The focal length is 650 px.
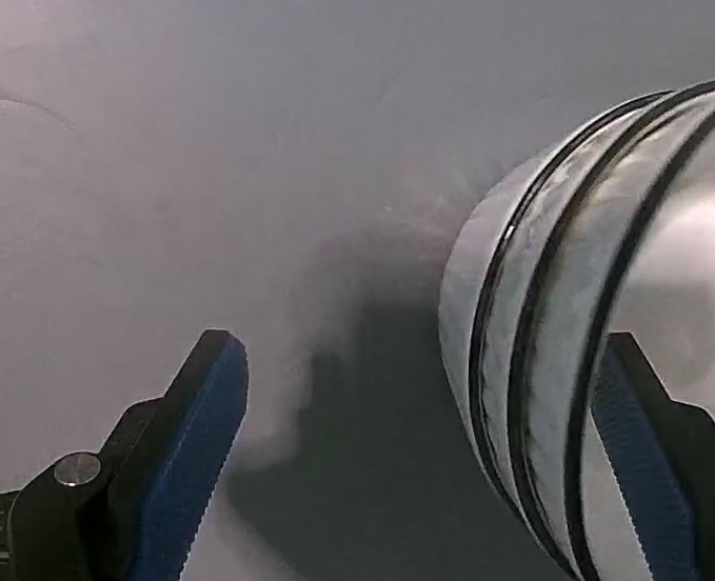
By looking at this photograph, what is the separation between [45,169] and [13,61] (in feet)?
0.088

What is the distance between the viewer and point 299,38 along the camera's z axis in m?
0.141

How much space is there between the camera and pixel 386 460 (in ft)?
0.533

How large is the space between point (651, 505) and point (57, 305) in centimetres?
12.7

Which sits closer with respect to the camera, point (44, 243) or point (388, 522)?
point (44, 243)

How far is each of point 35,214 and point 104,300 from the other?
2.5 centimetres

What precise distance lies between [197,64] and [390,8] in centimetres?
4.8

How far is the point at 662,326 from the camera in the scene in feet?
0.476

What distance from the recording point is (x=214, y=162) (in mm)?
141

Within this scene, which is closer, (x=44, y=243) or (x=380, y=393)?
(x=44, y=243)

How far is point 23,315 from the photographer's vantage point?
13.8cm

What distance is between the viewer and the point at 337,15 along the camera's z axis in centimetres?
14.1

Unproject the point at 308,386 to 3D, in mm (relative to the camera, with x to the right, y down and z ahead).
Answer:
(-12, 23, 155)

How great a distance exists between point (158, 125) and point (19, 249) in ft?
0.145

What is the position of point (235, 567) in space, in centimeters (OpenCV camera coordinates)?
(-3.3, 7.5, 15.9)

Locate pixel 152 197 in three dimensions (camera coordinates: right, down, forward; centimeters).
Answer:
(-4.7, -2.0, 14.0)

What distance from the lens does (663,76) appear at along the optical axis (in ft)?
0.533

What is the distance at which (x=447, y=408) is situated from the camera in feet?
0.537

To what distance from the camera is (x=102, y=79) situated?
13.3 cm

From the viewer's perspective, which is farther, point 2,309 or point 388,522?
point 388,522

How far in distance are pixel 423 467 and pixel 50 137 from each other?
122 millimetres
